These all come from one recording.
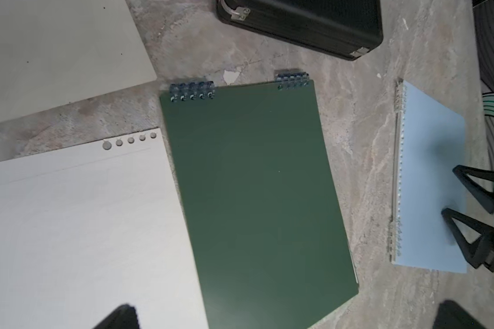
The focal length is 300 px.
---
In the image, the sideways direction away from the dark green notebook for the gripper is right.
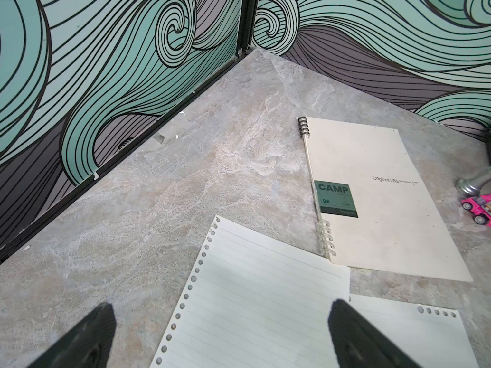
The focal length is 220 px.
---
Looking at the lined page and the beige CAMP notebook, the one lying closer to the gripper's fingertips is the lined page.
